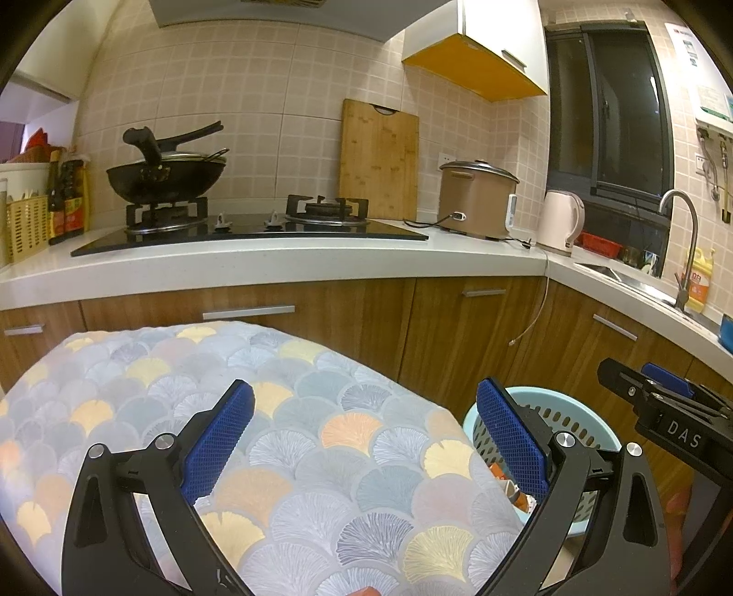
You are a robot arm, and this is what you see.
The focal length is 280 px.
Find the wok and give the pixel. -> (164, 179)
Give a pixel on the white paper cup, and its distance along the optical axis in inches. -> I don't see any white paper cup in this image.
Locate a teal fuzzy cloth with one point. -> I'd need a view that shows the teal fuzzy cloth, and this one doesn't.
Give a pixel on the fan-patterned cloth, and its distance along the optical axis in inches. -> (292, 440), 8.5 inches
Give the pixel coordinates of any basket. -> (568, 422)
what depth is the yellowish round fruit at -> I don't see the yellowish round fruit anywhere in the frame.
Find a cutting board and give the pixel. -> (380, 160)
